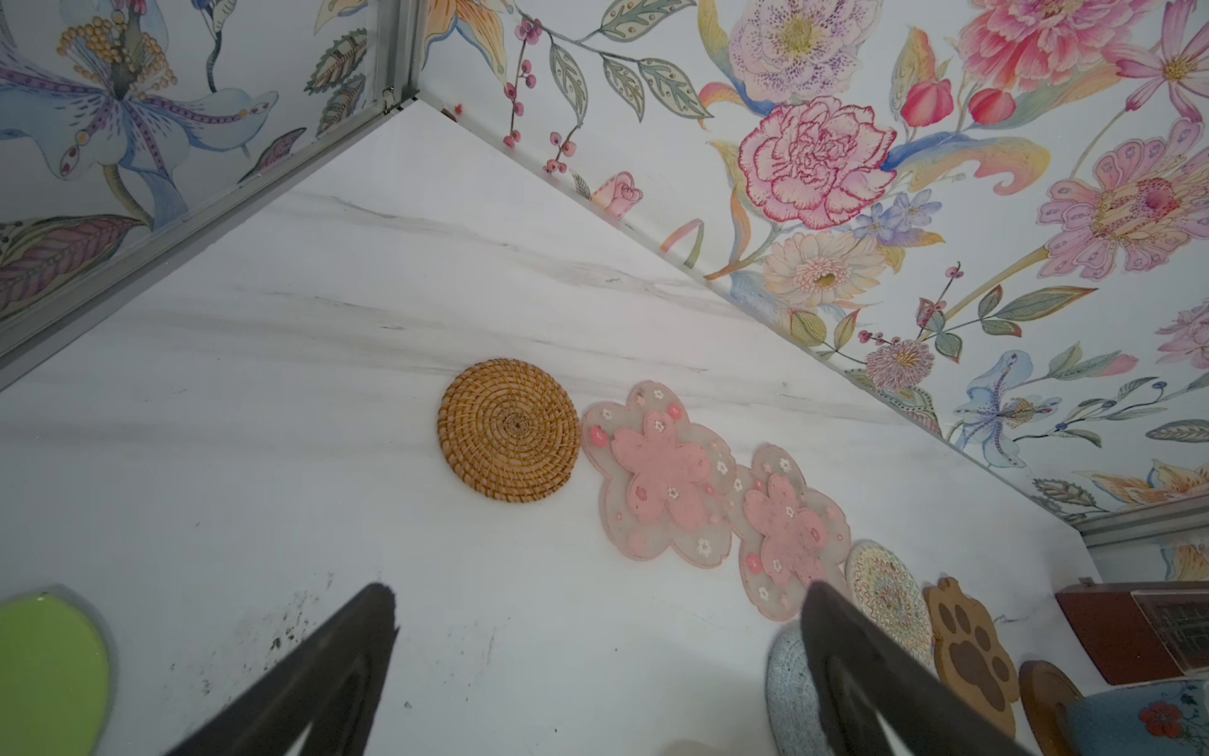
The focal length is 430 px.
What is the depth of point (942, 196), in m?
0.452
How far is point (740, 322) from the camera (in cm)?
52.7
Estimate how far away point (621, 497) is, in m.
0.330
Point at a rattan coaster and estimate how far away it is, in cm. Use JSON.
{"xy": [505, 418], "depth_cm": 31.6}
